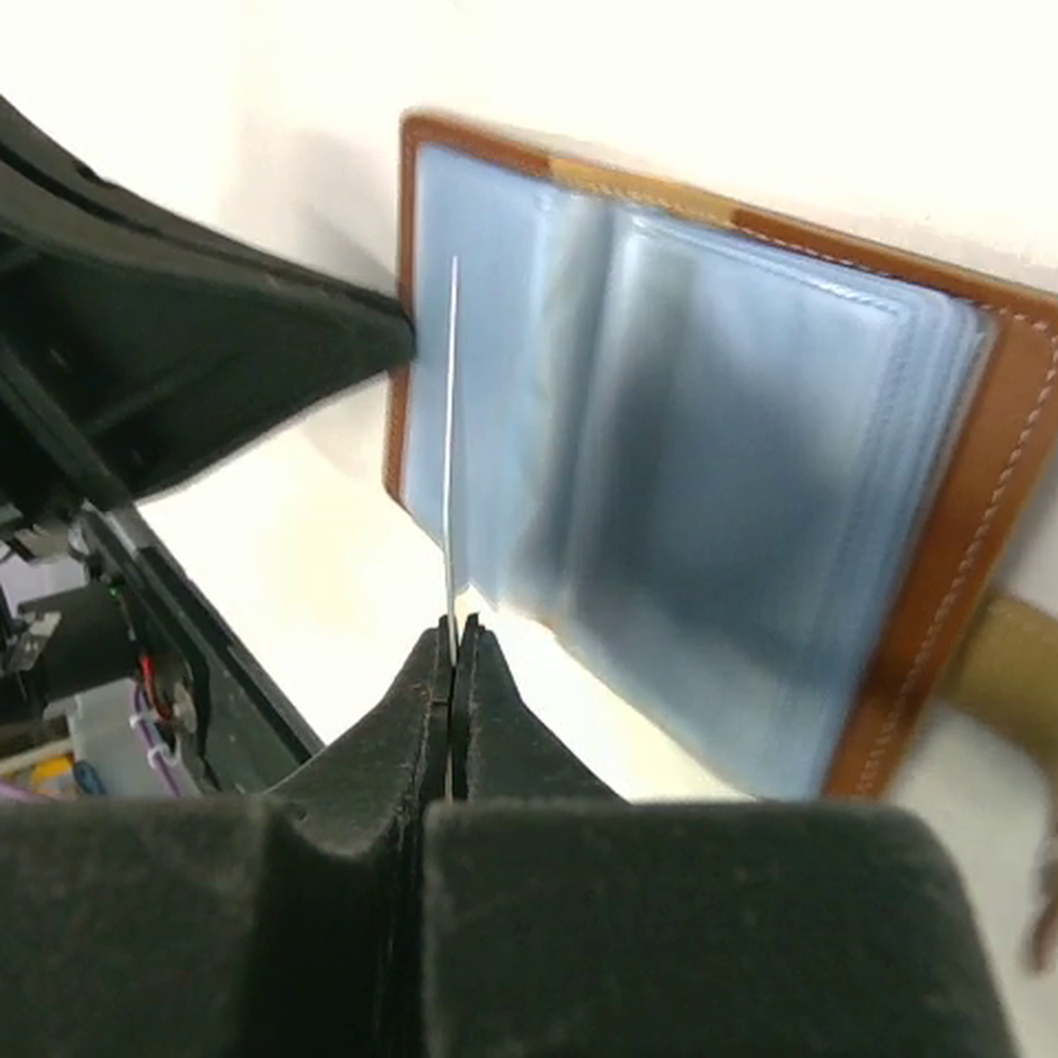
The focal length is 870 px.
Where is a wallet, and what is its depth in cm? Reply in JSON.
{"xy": [748, 435], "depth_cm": 13.8}
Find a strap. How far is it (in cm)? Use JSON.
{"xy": [1023, 673], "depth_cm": 12.2}
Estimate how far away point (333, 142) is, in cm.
23.8
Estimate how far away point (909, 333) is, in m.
0.11
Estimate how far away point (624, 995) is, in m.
0.03
